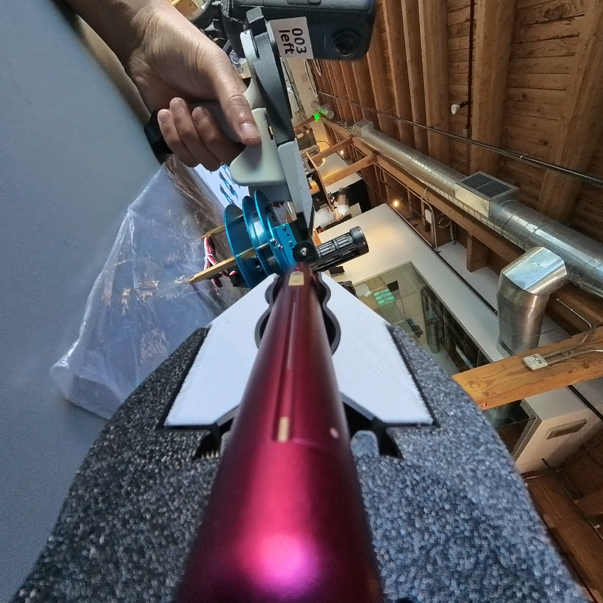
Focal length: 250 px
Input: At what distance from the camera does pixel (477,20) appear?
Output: about 2.629 m
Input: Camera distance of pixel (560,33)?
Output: about 2.243 m
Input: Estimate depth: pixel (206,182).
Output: about 0.324 m
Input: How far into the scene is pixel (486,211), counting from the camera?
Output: about 3.043 m
